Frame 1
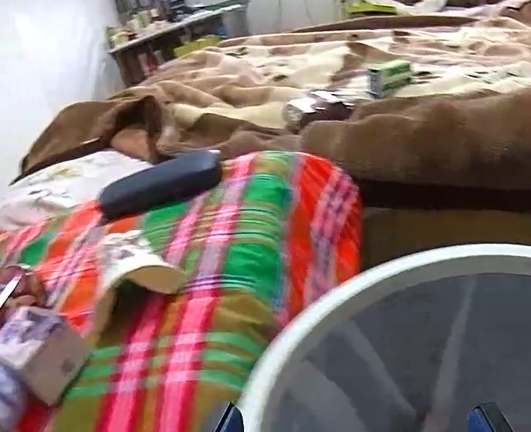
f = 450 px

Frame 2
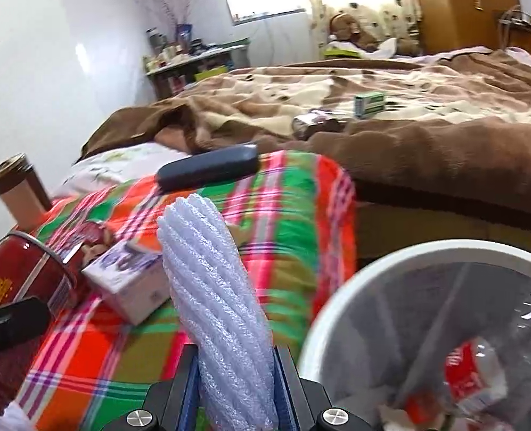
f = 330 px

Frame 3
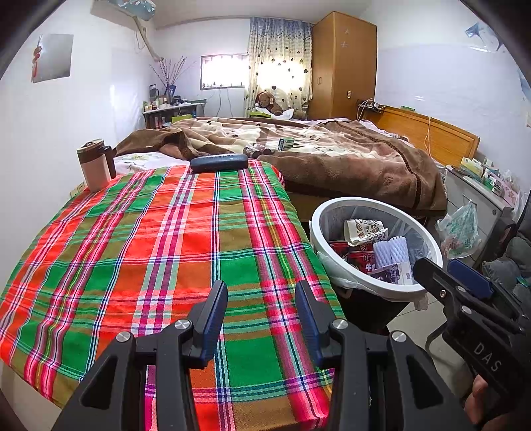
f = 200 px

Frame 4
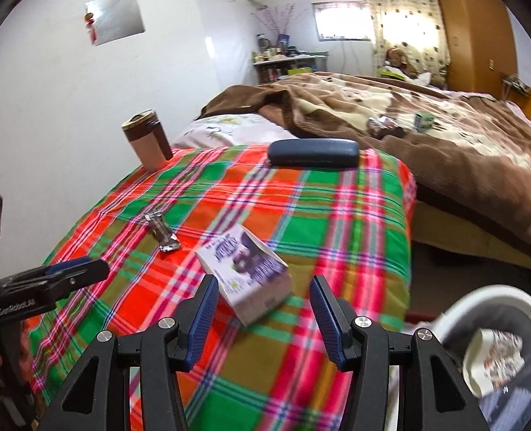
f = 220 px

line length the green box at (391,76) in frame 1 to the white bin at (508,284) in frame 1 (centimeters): 64.6
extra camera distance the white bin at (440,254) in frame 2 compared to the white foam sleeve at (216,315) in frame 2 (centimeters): 12.4
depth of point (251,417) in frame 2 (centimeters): 8.3
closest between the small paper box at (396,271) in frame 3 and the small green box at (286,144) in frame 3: small paper box
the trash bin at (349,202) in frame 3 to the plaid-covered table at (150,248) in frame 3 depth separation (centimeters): 12.6
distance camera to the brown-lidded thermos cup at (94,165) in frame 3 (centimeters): 37.6
